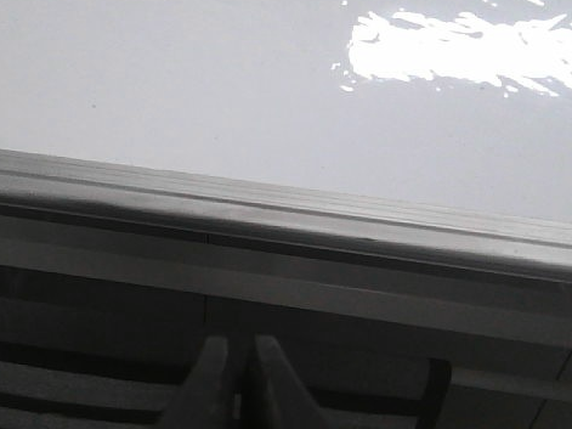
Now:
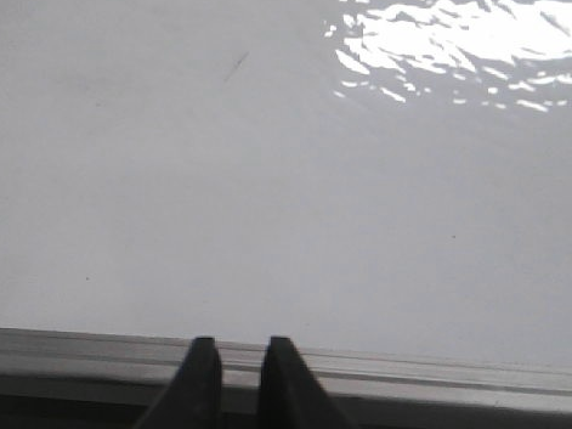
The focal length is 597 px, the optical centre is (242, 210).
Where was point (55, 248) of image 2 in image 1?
[61, 74]
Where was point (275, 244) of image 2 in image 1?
[293, 85]
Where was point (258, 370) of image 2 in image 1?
[265, 207]
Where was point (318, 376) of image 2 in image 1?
[328, 217]
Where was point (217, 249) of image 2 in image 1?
[233, 87]
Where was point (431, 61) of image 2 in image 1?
out of view
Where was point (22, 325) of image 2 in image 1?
[19, 148]
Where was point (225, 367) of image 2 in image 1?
[233, 203]
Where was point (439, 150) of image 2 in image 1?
[472, 1]
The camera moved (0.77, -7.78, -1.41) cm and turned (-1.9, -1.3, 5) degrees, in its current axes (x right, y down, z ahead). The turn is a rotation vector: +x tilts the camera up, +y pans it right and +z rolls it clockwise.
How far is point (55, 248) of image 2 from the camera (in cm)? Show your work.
Same point in image 1: (61, 74)
Lens distortion: small
With the camera's turn undone = (61, 74) rotated by (1.9, 1.3, -5) degrees = (62, 70)
Parallax in y = 70 - 248 = -178 px
Pixels from centre = 70 - 210 = -140 px
Depth = (focal length × move down - pixels from centre × move ahead) / parallax = (597 × (-7.78) - (-140) × (-1.41)) / (-178) = (-4644.66 - 197.4) / (-178) = -4842.06 / (-178) = 27.2 cm
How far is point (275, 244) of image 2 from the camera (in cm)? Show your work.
Same point in image 1: (293, 85)
Lens distortion: small
With the camera's turn undone = (293, 85) rotated by (1.9, 1.3, -5) degrees = (295, 59)
Parallax in y = 59 - 244 = -185 px
Pixels from centre = 59 - 210 = -151 px
Depth = (focal length × move down - pixels from centre × move ahead) / parallax = (597 × (-7.78) - (-151) × (-1.41)) / (-185) = (-4644.66 - 212.91) / (-185) = -4857.57 / (-185) = 26.3 cm
